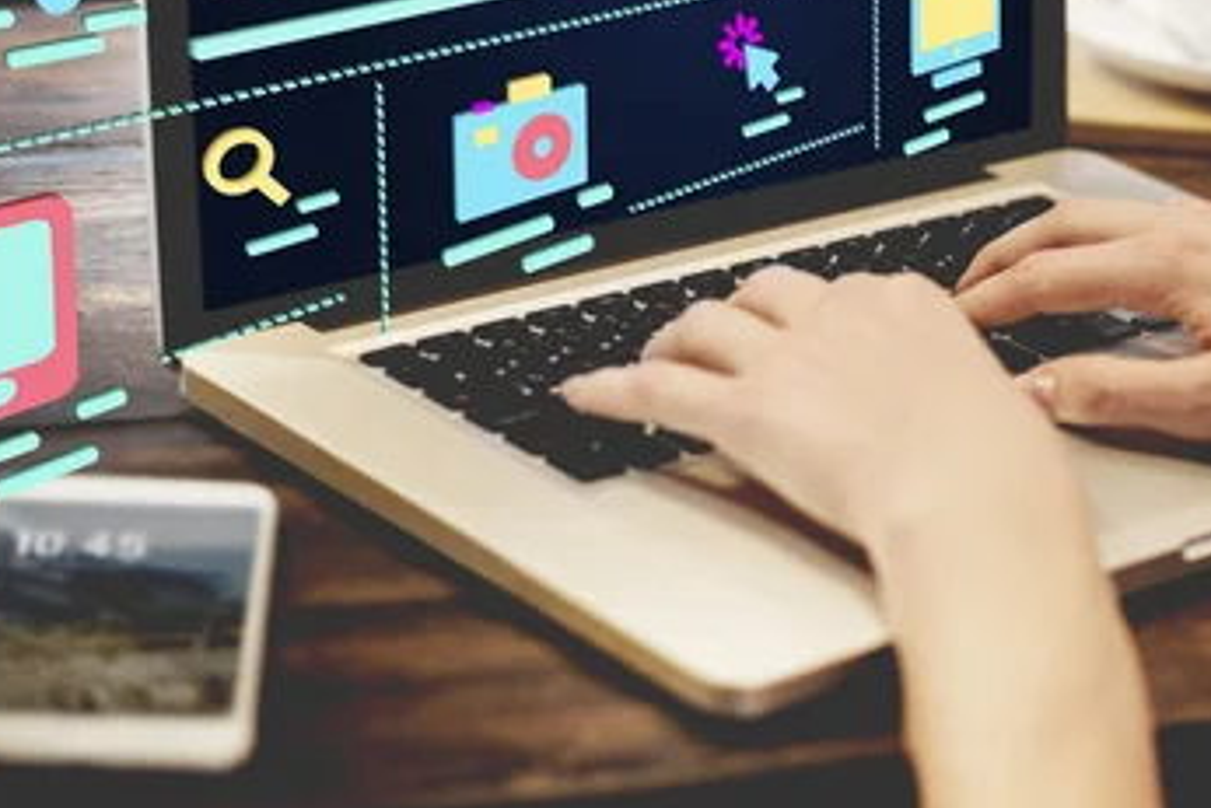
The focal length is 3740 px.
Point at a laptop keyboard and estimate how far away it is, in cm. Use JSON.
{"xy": [631, 316], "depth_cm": 108.9}
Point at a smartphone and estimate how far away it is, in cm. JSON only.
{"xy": [106, 624], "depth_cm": 94.2}
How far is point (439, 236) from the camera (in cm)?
109.2
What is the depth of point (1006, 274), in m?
1.083
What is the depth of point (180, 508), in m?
0.992
